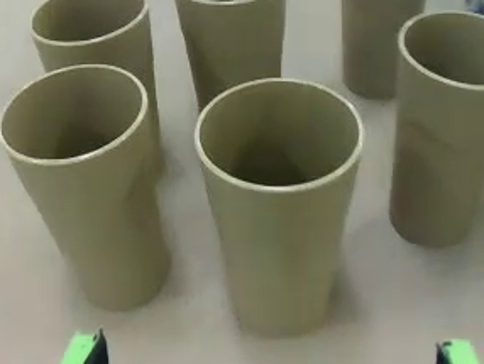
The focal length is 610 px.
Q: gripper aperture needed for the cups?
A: 7.1 centimetres.
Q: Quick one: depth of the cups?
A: 28.5 centimetres.
